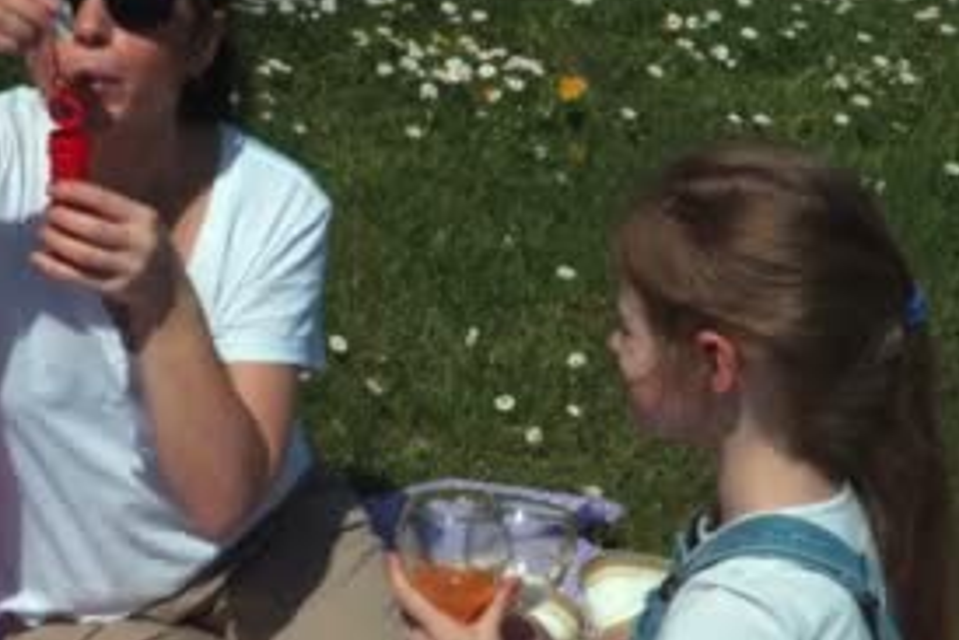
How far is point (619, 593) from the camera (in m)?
4.242
